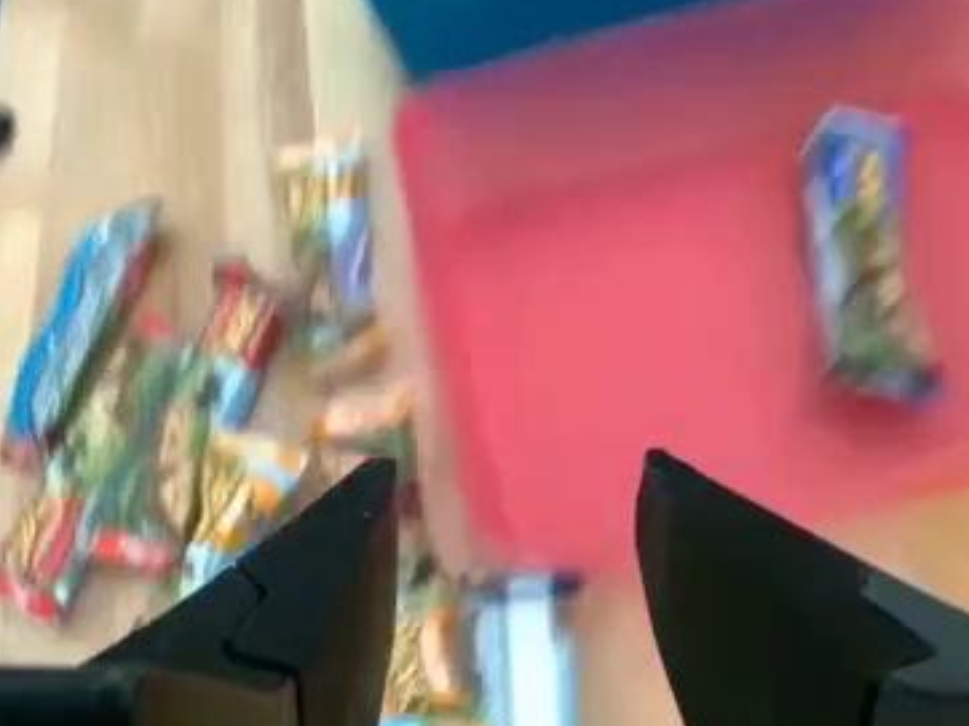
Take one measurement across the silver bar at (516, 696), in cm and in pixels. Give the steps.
Real size ~ 3.0 cm
Edge pixels: (480, 697), (576, 695)
Apparent size = sqrt((576 - 480)**2 + (697 - 695)**2) = 96 px
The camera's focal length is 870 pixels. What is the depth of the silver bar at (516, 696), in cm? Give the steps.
Distance from the camera = focal length * real size / apparent size = 870 * 3.0 / 96 = 27.2 cm
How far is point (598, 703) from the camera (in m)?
0.280
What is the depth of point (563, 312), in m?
0.344
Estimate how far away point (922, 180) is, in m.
0.341
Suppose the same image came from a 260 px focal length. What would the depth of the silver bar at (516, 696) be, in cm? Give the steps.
Distance from the camera = focal length * real size / apparent size = 260 * 3.0 / 96 = 8.1 cm
